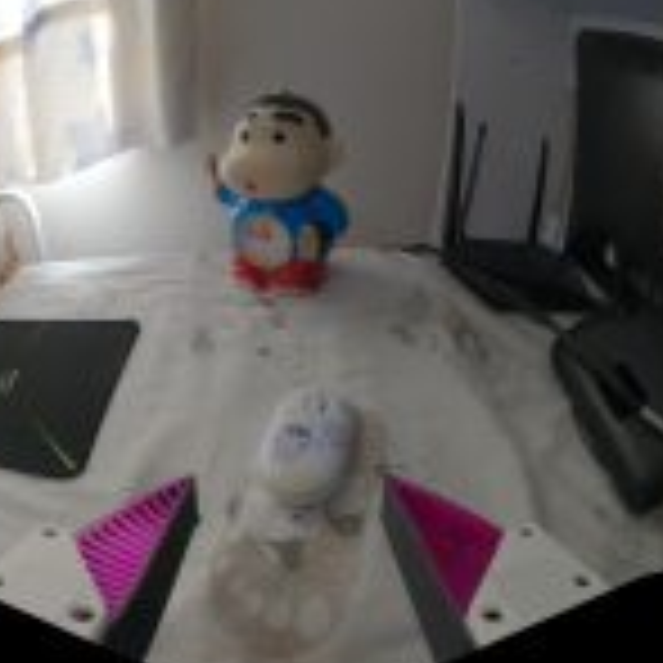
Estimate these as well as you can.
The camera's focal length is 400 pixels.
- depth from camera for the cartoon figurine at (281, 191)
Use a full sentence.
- The cartoon figurine at (281, 191) lies at roughly 36.6 centimeters from the camera.
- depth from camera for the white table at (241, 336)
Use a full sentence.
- The white table at (241, 336) lies at roughly 38.1 centimeters from the camera.
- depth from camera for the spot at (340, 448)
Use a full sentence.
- The spot at (340, 448) lies at roughly 26.5 centimeters from the camera.
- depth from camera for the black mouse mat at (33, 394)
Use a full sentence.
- The black mouse mat at (33, 394) lies at roughly 28.3 centimeters from the camera.
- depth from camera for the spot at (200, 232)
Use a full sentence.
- The spot at (200, 232) lies at roughly 76.0 centimeters from the camera.
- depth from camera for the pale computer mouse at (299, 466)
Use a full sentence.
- The pale computer mouse at (299, 466) lies at roughly 24.3 centimeters from the camera.
